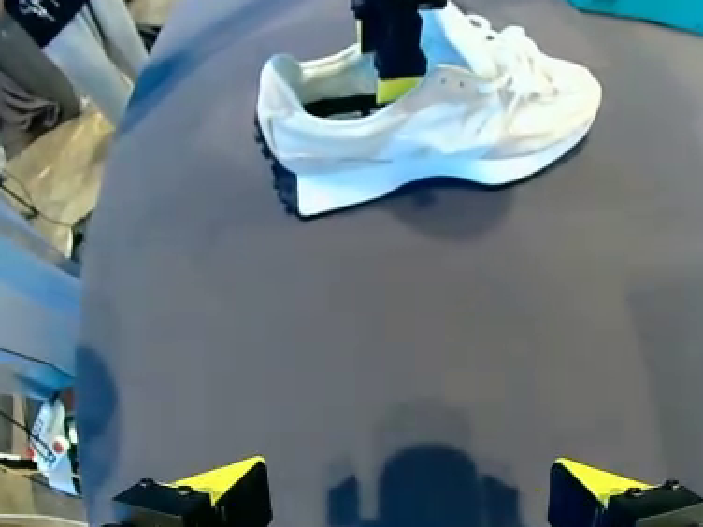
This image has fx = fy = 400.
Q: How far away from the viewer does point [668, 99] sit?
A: Its depth is about 0.323 metres.
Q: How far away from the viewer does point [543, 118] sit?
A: Its depth is about 0.261 metres.
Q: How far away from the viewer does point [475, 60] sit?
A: Its depth is about 0.232 metres.
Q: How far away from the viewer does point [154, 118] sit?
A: Its depth is about 0.436 metres.
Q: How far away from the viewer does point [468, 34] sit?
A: Its depth is about 0.238 metres.
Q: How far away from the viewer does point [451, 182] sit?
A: Its depth is about 0.313 metres.
